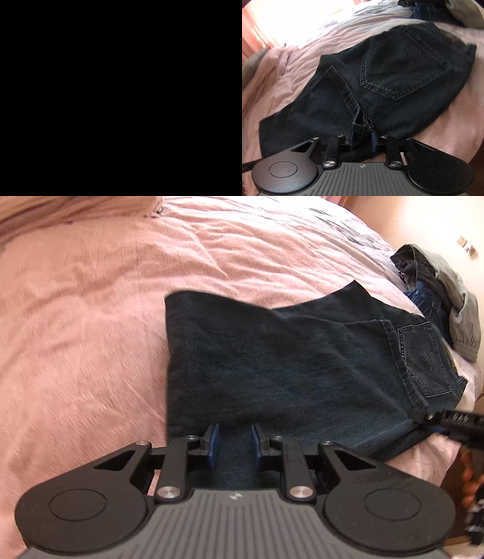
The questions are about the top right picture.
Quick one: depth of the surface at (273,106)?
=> That's 39.4 cm.
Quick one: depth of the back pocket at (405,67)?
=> That's 19.2 cm.
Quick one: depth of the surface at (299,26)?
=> That's 141.6 cm.
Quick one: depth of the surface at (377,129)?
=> That's 14.6 cm.
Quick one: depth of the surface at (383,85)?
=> That's 19.0 cm.
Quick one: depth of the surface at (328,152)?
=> That's 6.9 cm.
